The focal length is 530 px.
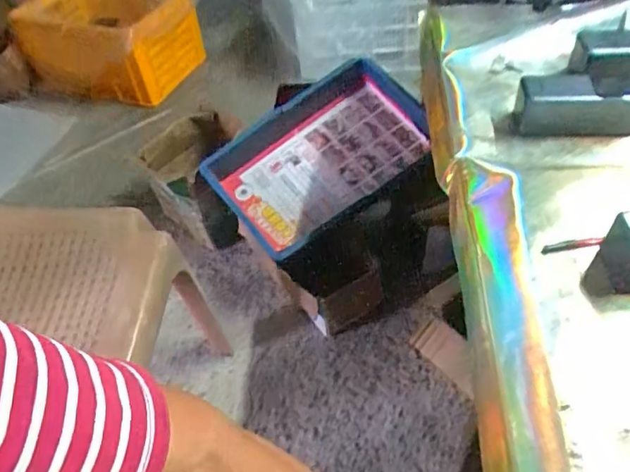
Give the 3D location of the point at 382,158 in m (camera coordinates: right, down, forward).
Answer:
(0.137, -0.158, 1.079)

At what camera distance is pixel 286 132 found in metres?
1.07

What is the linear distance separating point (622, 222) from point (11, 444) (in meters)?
0.45

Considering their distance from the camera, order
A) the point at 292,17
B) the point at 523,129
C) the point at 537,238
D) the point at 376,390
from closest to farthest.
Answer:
the point at 537,238 → the point at 523,129 → the point at 376,390 → the point at 292,17

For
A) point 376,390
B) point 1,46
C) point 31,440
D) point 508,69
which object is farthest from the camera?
point 1,46

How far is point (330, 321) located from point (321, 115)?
1.363 feet

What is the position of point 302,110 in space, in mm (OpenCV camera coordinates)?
(-24, -250, 1056)

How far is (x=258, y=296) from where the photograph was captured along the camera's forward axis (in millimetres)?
1146

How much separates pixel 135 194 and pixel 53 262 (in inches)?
21.02

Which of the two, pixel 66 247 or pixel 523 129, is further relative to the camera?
pixel 66 247

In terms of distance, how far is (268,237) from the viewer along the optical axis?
3.455 feet

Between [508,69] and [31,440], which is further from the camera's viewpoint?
[508,69]

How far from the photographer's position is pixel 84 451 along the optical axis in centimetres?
19.1

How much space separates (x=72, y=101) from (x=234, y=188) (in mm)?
903

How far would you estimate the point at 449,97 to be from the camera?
691mm

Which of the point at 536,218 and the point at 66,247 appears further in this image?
the point at 66,247

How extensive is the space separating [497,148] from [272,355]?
0.62 m

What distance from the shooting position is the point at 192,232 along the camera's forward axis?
1172 mm

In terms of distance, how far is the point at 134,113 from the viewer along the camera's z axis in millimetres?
1500

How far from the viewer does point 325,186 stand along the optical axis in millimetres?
1051

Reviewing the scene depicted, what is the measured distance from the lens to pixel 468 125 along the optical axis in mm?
624

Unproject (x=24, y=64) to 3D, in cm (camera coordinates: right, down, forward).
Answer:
(-78.8, -46.5, 144.3)
